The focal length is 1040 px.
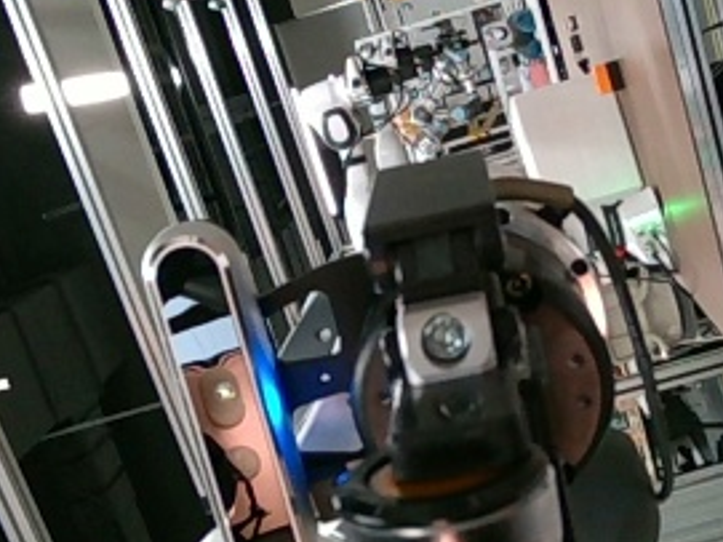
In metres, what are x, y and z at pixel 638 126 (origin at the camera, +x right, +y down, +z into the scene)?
(0.715, -0.371, 2.608)

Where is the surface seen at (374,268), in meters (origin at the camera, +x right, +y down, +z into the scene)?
(0.003, -0.001, 0.214)

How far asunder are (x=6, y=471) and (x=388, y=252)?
139.1 cm

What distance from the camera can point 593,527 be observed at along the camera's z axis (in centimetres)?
41.0

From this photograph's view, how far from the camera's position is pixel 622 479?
0.423 meters

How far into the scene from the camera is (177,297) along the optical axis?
327 mm

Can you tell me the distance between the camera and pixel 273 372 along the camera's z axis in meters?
0.344

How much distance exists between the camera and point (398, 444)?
0.176m

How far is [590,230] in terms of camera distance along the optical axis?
0.363m

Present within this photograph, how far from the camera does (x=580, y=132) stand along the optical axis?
2851 millimetres

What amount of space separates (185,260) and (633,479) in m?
0.217

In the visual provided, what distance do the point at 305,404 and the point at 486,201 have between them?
156 millimetres

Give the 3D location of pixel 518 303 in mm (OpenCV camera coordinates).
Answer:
(46, 9, 298)

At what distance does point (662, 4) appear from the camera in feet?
6.300

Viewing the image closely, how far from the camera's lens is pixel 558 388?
0.963 ft

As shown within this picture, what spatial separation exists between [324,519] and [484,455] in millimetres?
202
